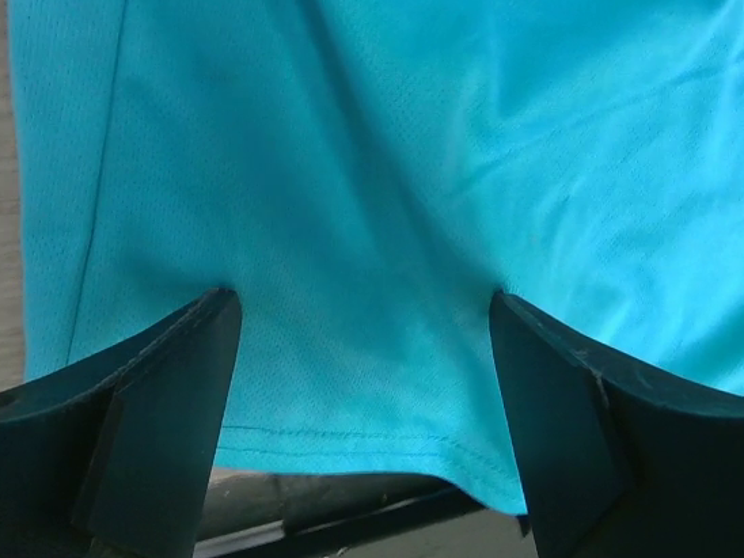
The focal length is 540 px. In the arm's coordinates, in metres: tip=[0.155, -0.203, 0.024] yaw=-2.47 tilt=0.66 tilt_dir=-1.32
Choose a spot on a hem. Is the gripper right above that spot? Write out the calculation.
Hem: at (346, 436)
Where the gripper would land: (350, 291)
Offset right in the picture ~ -0.002 m
Offset up in the picture ~ -0.051 m
Picture right, in the arm's axes = (cos(yaw), sin(yaw)) = (cos(-2.47), sin(-2.47)) = (-0.783, -0.622)
Picture up, in the arm's axes = (-sin(yaw), cos(yaw)) = (0.622, -0.783)
Move = offset right * picture right + offset up * picture up = -0.002 * (-0.783, -0.622) + (-0.051) * (0.622, -0.783) = (-0.030, 0.041) m
New position = tip + move = (0.155, -0.203) + (-0.030, 0.041) = (0.125, -0.162) m
Length of the move = sqrt((-0.030)**2 + 0.041**2) = 0.051 m
Lined up (within 0.02 m)? 0.051 >= 0.02, so no
